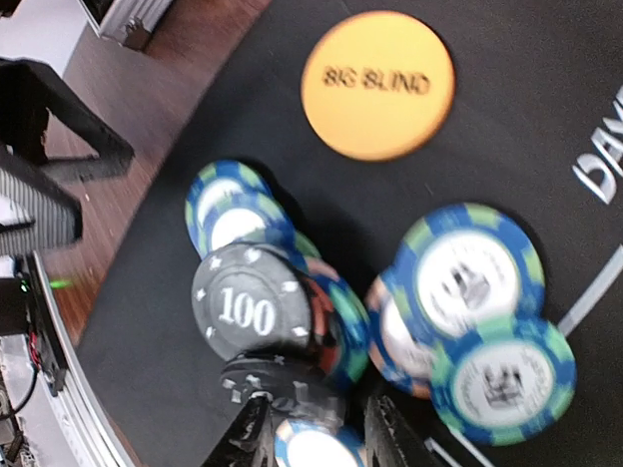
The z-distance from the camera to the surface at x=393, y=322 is 91 millimetres.
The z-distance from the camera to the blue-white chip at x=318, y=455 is 102 millimetres.
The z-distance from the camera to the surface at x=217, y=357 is 127 millimetres.
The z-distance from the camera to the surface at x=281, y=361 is 81 millimetres.
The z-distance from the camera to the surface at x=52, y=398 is 266 millimetres.
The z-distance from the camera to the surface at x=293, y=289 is 83 millimetres.
